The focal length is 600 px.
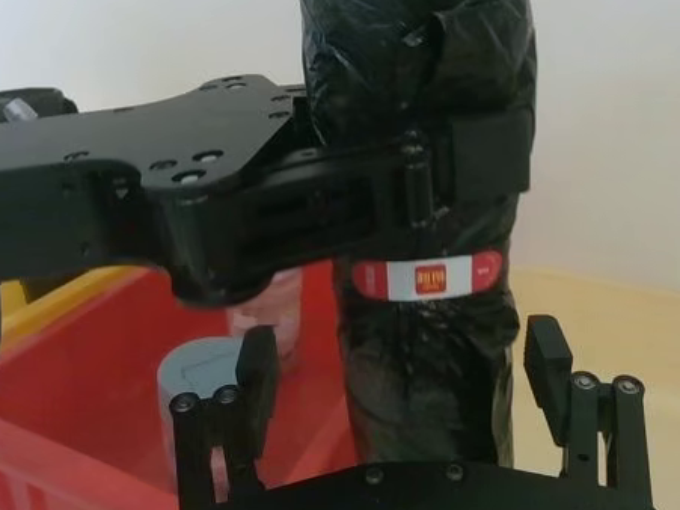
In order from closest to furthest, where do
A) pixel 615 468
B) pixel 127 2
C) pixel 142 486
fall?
pixel 615 468 → pixel 142 486 → pixel 127 2

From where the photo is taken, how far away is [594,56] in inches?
14.60

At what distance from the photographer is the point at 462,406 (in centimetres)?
16.6

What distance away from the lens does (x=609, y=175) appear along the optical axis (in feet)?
1.312

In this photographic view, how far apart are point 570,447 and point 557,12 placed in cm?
33.1

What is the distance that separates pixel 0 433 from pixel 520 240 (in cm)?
34.7

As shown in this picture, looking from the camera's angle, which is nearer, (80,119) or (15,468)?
(80,119)

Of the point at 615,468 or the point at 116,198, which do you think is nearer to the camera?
the point at 615,468

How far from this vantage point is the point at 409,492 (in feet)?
0.323

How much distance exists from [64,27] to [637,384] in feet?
1.880

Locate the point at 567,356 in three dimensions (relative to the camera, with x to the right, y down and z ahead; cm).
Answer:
(5.7, 2.5, 14.8)

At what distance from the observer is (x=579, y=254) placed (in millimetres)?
433

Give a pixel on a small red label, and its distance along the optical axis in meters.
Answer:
(427,278), 0.145 meters

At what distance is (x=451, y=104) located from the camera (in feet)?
0.443

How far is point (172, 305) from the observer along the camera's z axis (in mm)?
416

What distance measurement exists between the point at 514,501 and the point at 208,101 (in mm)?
120

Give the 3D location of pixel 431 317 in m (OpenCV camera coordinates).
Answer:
(0.024, 0.016, 0.157)

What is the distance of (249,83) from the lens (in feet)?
0.549
